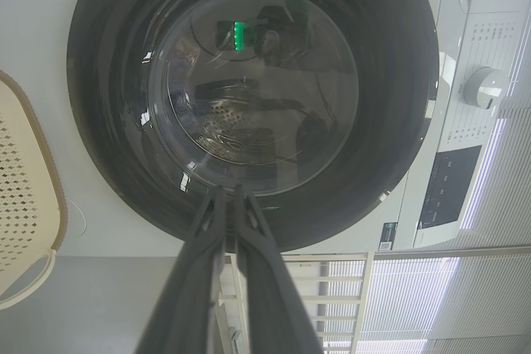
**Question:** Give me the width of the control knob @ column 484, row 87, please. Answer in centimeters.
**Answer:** Roughly 5.6cm.

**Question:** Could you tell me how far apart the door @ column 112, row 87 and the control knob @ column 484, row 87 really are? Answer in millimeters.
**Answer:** Roughly 541mm.

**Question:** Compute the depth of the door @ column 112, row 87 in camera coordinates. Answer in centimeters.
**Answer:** Roughly 37.2cm.

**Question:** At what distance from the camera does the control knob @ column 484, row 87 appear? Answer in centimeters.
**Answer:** Roughly 40.1cm.

